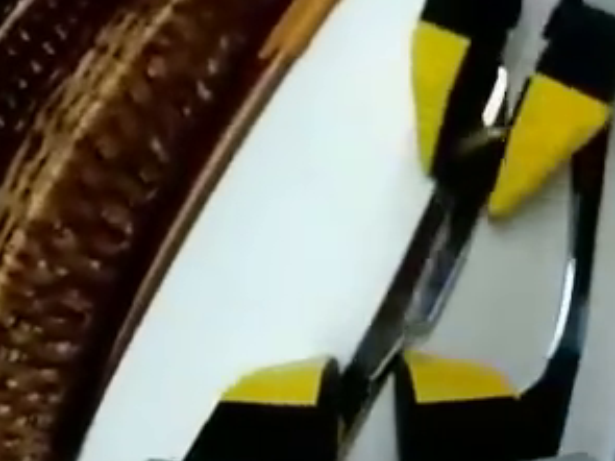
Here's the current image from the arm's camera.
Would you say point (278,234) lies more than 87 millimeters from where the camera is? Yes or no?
Yes
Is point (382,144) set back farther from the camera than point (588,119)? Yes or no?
Yes
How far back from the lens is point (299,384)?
Around 96 millimeters
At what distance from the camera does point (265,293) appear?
Around 142 millimeters
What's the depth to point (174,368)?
Around 137 millimeters
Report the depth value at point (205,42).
Around 138 millimeters
